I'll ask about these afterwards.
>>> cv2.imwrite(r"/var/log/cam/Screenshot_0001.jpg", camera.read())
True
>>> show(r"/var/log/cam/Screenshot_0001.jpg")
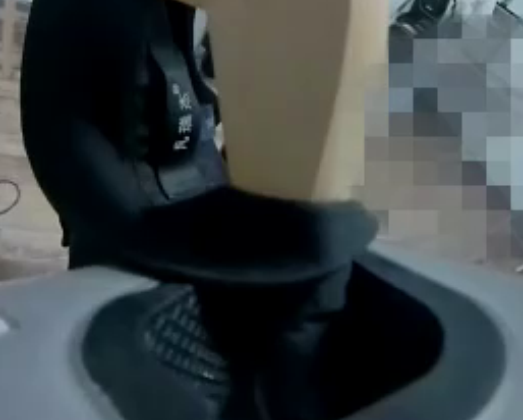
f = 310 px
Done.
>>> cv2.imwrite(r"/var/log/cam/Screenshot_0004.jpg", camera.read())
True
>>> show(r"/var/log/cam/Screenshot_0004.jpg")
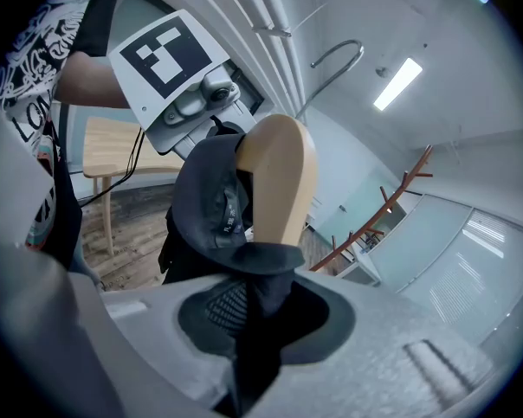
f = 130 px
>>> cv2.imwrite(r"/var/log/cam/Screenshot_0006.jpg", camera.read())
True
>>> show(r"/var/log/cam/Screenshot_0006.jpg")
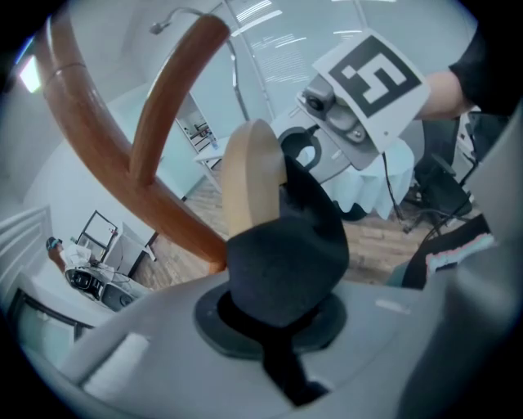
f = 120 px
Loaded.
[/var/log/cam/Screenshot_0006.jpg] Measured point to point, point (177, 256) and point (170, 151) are 2066mm apart.
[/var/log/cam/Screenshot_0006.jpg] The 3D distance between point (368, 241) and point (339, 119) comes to 1268mm.
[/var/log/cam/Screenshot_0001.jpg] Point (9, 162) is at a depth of 1066mm.
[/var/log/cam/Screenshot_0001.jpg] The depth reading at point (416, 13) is 1476mm.
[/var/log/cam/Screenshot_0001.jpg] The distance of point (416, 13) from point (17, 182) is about 2249mm.
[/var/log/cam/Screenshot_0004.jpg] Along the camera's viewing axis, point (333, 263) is 2797mm out.
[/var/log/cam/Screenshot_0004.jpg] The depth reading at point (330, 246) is 3332mm.
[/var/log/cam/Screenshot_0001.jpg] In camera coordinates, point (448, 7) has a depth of 1280mm.
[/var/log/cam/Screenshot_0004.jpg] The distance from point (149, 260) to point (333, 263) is 3403mm.
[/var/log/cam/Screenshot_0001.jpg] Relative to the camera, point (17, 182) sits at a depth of 1052mm.
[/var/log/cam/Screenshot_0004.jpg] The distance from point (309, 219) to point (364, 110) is 3179mm.
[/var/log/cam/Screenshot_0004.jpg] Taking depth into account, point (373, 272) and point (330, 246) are 1820mm apart.
